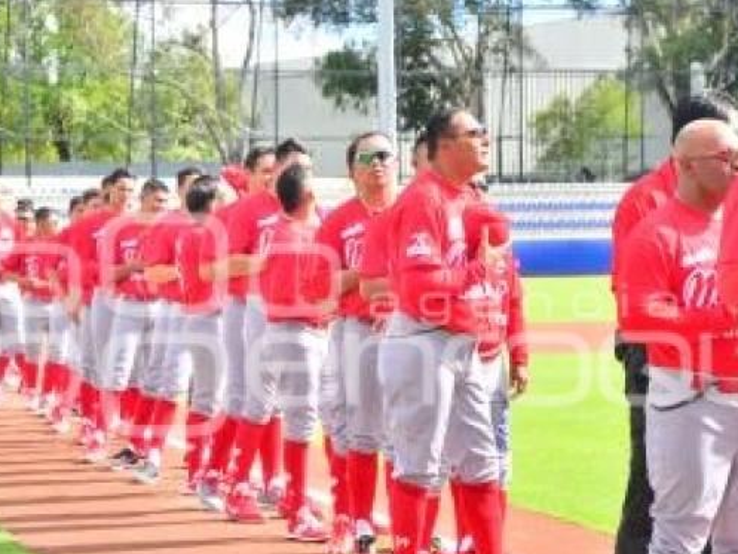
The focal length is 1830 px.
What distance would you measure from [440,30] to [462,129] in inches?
2008

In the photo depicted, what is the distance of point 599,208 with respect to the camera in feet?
160

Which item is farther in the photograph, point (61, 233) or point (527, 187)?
point (527, 187)

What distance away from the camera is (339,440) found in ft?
34.7

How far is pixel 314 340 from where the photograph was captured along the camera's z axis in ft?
36.3

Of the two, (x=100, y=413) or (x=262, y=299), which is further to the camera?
(x=100, y=413)

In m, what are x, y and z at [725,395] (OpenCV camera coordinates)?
(1.27, 0.42, 6.53)

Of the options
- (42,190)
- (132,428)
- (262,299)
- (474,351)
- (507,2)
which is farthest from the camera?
(507,2)

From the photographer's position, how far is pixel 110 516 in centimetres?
1197

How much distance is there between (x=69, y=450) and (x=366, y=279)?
760 centimetres

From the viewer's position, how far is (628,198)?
23.7 ft

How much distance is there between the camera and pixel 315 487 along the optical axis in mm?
13110

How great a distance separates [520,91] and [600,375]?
35.2m

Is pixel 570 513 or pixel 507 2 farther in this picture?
pixel 507 2

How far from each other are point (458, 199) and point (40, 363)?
12899mm

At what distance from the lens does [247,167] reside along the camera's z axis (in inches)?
480

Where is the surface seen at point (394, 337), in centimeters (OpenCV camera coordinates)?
(11, 27, 826)

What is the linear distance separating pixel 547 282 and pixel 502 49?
16.8 meters

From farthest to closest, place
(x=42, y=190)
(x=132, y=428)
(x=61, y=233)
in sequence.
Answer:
(x=42, y=190), (x=61, y=233), (x=132, y=428)

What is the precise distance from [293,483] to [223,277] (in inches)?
62.6

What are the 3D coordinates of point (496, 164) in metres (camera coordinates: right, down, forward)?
(3.84, -3.39, 55.13)

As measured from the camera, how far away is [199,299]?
41.9 feet

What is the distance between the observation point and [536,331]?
27941 millimetres
